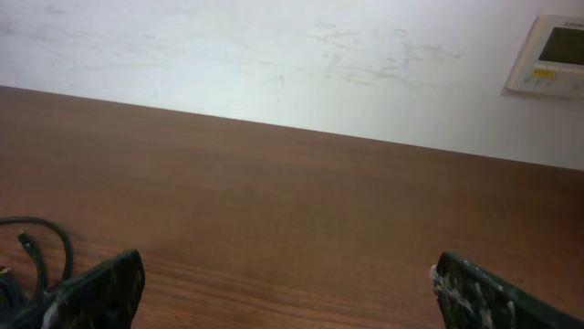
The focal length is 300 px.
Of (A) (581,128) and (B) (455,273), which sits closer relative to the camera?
(B) (455,273)

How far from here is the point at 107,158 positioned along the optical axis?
18.05 inches

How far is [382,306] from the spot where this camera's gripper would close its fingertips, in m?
0.232

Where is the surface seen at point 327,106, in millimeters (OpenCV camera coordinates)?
(76, -115, 601)

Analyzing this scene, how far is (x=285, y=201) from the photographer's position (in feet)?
1.349

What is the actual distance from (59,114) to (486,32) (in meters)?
0.805

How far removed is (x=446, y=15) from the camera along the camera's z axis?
0.498 metres

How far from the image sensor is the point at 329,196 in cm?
43.1

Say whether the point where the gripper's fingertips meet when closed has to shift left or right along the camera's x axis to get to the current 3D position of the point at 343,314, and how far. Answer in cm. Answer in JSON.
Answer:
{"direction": "right", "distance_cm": 5.0}

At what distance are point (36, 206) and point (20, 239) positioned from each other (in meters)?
0.063

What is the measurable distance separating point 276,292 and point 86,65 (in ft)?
2.075

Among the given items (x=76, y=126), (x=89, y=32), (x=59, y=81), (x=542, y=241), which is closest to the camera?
(x=542, y=241)

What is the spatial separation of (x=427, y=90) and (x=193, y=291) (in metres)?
0.522

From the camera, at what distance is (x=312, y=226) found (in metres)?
0.371

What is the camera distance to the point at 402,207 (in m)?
0.424

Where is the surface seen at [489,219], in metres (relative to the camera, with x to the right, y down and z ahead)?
(0.288, 0.081, 0.422)

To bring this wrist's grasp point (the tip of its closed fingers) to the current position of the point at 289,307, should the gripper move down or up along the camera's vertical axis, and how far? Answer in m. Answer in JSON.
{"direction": "down", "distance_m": 0.098}

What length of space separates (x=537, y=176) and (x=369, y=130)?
326 millimetres

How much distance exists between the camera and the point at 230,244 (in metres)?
0.331

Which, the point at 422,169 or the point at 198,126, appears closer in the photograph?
the point at 422,169

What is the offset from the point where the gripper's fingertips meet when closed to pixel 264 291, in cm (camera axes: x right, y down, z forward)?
(-2.4, 8.8, 18.8)

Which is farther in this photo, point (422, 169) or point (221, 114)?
point (221, 114)

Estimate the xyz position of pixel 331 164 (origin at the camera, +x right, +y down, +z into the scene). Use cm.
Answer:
(7.4, 0.1, 51.6)

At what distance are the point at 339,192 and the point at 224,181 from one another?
0.171 meters

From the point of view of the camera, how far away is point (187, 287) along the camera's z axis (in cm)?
27.9

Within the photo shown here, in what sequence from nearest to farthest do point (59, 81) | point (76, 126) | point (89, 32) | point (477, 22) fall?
1. point (477, 22)
2. point (76, 126)
3. point (89, 32)
4. point (59, 81)

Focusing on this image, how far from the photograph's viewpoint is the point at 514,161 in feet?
1.979
